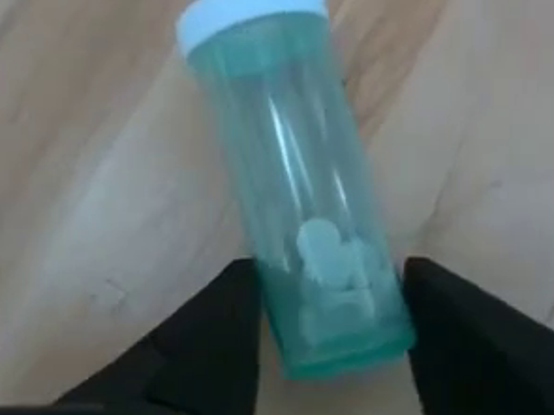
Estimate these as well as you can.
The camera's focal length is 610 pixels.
Which of the teal-green bottle near column 297, row 177 and the surface at column 113, row 6 is at the front, depth-wise?
The teal-green bottle near column 297, row 177.
depth of the surface at column 17, row 246
In centimeters, please. Round it. Write numbers in words.
Twelve centimetres.
What's the depth of the surface at column 282, row 248 in this frame? In centimeters, please. Round it. Write numbers in words.
Ten centimetres.
From where the camera is, is the surface at column 303, row 158 the more distant one compared to the surface at column 494, row 331? (Y/N)
Y.
Please determine whether the surface at column 485, row 237 is closer to the camera than the surface at column 207, row 370. (Y/N)
N.
